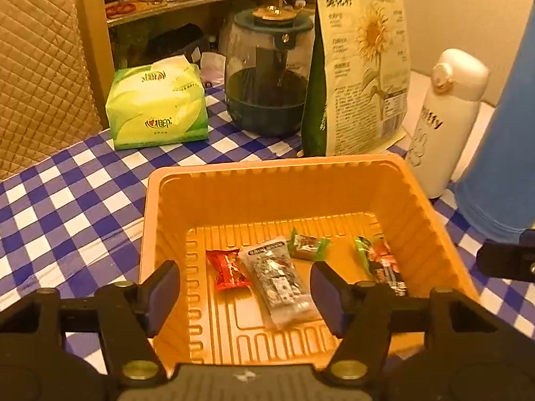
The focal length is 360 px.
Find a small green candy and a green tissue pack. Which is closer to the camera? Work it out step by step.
Small green candy: pixel (307, 245), depth ~ 34.3 cm
Green tissue pack: pixel (157, 105), depth ~ 43.3 cm
Compare the depths: 34.3 < 43.3
Closer to the camera: small green candy
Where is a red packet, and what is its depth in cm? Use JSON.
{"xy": [226, 270], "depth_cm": 32.2}
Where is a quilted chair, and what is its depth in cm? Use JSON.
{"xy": [12, 71], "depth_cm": 75.8}
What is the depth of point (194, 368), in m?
0.060
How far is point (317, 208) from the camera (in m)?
0.383
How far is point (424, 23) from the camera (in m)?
0.959
